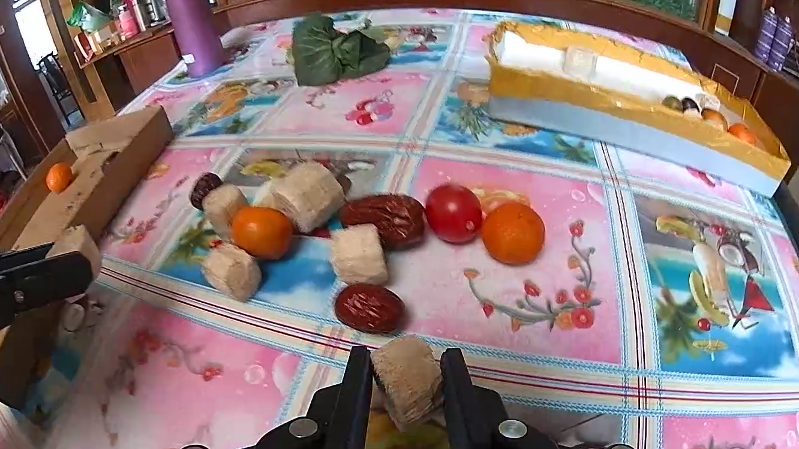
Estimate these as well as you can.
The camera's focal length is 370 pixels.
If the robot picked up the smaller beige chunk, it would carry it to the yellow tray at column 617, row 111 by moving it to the right in the frame.
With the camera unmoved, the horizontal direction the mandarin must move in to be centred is right.
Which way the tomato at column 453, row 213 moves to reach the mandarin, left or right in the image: left.
